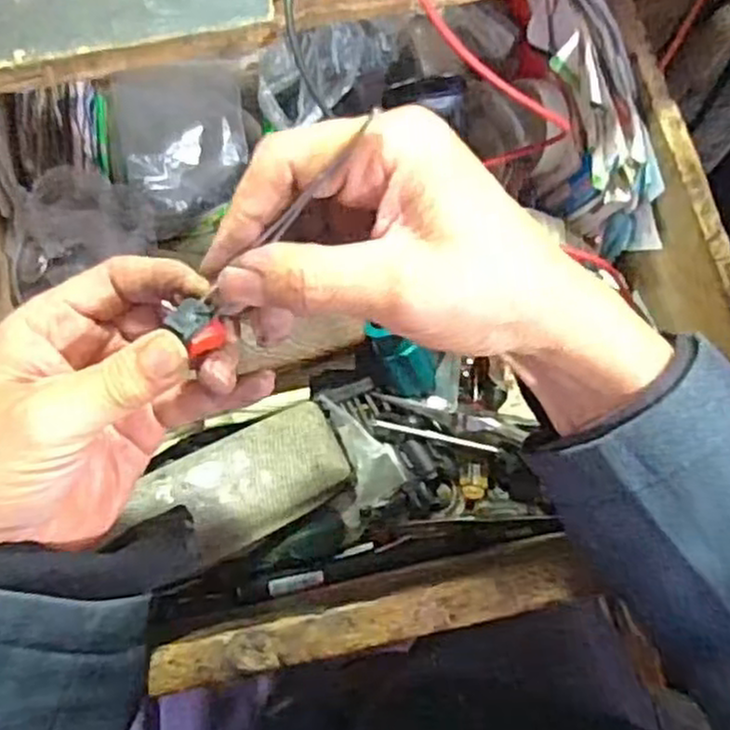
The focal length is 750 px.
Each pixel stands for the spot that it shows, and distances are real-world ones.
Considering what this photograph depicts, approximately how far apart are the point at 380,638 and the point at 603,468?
0.125 meters

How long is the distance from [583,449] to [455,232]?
0.330ft

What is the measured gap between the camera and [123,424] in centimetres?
30.4

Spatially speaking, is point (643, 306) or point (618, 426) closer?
point (618, 426)

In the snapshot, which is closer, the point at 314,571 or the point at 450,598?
the point at 450,598

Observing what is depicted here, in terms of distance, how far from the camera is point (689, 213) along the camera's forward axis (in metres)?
0.398

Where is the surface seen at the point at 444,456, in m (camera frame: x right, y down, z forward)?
(0.044, 0.050, 0.448)

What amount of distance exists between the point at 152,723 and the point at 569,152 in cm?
46.1

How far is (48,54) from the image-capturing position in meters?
0.289

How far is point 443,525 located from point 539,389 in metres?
0.178

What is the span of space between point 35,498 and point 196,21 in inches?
8.01

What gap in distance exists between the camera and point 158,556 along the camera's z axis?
0.341m

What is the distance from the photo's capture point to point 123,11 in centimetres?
29.8

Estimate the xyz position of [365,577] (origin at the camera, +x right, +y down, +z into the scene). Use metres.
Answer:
(-0.002, 0.116, 0.442)

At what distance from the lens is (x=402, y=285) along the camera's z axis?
23.8cm

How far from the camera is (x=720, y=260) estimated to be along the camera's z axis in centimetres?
39.1

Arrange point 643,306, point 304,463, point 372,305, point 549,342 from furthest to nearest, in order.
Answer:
1. point 643,306
2. point 304,463
3. point 549,342
4. point 372,305

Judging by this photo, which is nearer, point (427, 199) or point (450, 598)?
point (427, 199)

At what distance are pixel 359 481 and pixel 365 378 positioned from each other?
0.060 meters

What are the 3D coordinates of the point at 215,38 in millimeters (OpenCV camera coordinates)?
(-65, -142, 303)

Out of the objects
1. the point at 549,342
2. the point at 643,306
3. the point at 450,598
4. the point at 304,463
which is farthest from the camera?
the point at 643,306

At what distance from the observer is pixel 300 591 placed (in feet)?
1.402

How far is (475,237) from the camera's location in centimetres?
24.5
